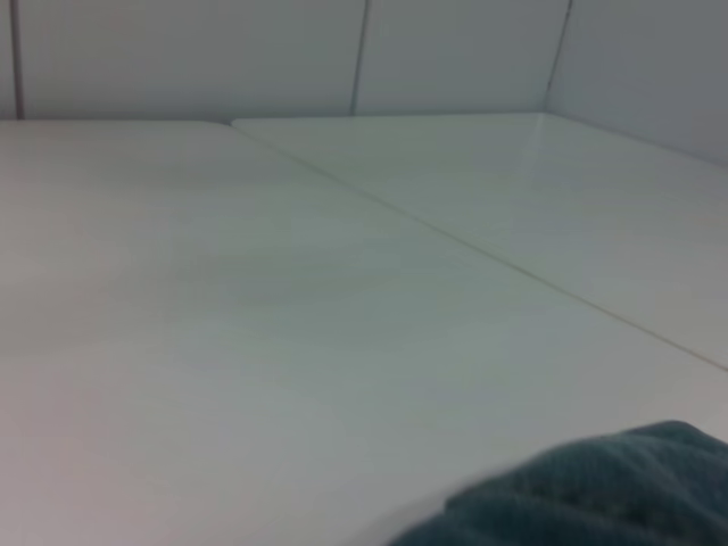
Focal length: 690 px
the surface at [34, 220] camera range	16.9in
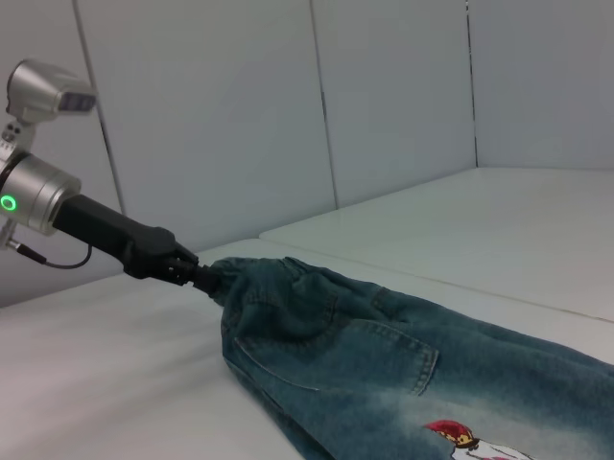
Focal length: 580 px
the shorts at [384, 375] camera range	17.3in
